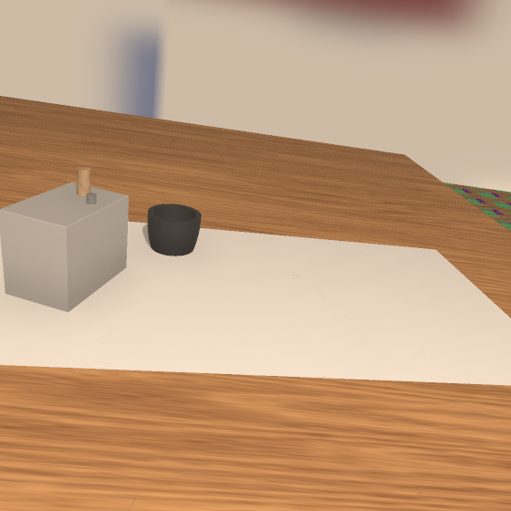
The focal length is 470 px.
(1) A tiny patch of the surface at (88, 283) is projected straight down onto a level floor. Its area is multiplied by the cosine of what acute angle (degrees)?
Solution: 90°
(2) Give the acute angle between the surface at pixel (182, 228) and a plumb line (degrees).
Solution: 1°
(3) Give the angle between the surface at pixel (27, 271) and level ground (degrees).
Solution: 90°
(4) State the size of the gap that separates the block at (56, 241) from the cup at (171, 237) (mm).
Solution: 38 mm
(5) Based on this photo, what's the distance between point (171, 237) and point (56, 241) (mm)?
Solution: 126 mm
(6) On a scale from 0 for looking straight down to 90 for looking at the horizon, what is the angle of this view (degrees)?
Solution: 65°
